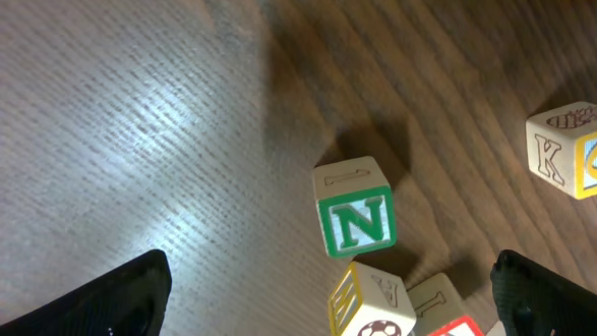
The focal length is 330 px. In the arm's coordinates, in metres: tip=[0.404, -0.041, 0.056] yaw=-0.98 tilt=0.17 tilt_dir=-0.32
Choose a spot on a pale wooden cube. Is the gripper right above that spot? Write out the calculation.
Pale wooden cube: pixel (586, 137)
Spot straight below the gripper: (313, 208)
Error right in the picture: about 0.107 m
Error up in the picture: about 0.026 m
Picture right, in the arm's axes = (cos(yaw), sin(yaw)) = (cos(-0.98), sin(-0.98)) = (0.557, -0.830)
Picture up, in the arm's axes = (-sin(yaw), cos(yaw)) = (0.830, 0.557)
Move = error right * picture right + error up * picture up = 0.107 * (0.557, -0.830) + 0.026 * (0.830, 0.557) = (0.081, -0.074) m
Target = tip + move = (0.404, -0.041) + (0.081, -0.074) = (0.485, -0.115) m
Length of the move = sqrt(0.081^2 + (-0.074)^2) = 0.110 m
Lined up (within 0.02 m)? 0.110 >= 0.02, so no
